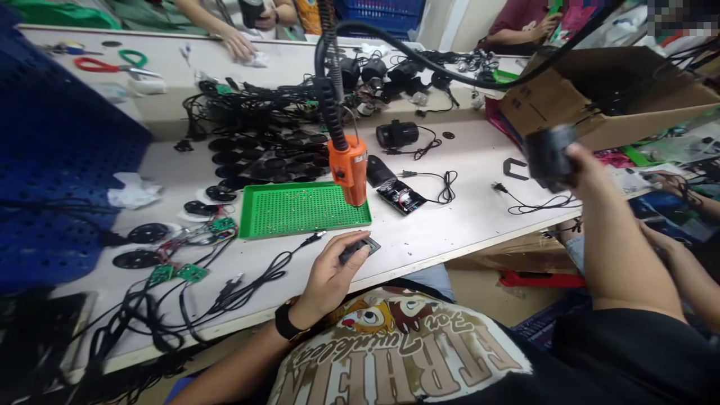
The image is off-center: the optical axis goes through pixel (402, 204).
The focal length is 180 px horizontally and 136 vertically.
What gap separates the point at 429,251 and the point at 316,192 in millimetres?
320

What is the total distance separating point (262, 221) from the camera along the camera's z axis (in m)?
0.38

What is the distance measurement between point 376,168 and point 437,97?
553mm

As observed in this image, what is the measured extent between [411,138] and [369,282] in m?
0.48

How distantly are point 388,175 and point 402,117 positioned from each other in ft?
1.19

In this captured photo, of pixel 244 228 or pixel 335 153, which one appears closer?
pixel 335 153

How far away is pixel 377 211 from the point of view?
43.9 cm

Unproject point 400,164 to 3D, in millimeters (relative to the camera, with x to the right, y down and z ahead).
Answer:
(-5, -153, 526)

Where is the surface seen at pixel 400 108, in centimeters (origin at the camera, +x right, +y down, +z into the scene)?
(-0.5, -45.9, 65.4)

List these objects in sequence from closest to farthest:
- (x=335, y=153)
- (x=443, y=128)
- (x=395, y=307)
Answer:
1. (x=335, y=153)
2. (x=395, y=307)
3. (x=443, y=128)

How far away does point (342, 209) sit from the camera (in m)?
0.42

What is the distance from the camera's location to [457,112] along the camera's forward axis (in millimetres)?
716

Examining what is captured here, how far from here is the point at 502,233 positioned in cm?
48.2

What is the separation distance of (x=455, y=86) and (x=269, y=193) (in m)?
0.89

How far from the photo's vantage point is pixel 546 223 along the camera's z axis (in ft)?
1.71

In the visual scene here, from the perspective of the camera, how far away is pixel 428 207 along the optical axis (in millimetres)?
477

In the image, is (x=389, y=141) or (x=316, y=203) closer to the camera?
(x=316, y=203)

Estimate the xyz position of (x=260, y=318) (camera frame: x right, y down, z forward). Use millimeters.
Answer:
(-238, 255, 305)

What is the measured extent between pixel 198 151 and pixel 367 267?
536mm

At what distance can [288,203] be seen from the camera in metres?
0.41

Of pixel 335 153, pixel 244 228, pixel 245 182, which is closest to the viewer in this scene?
pixel 335 153

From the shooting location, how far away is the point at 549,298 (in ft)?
3.63

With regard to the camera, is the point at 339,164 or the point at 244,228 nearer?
the point at 339,164
